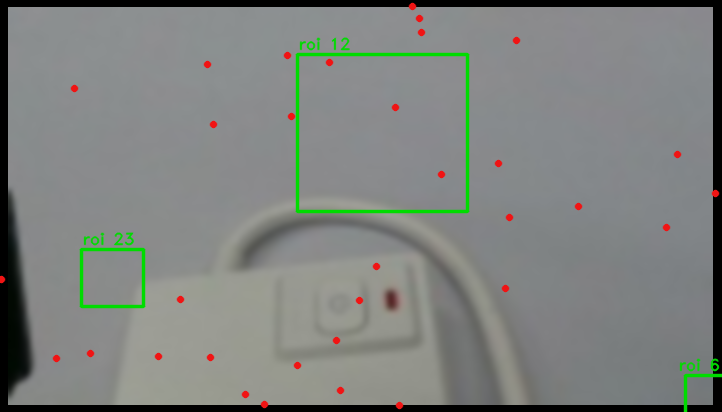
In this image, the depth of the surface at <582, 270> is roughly 25.8 cm.
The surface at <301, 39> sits 36.0 cm from the camera.
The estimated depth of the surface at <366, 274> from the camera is 23.2 cm.
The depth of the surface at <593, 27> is 34.3 cm.
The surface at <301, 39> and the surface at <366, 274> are 16.0 cm apart.
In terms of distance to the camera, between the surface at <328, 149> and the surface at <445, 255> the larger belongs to the surface at <328, 149>.
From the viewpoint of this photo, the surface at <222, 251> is 26.5 cm away.
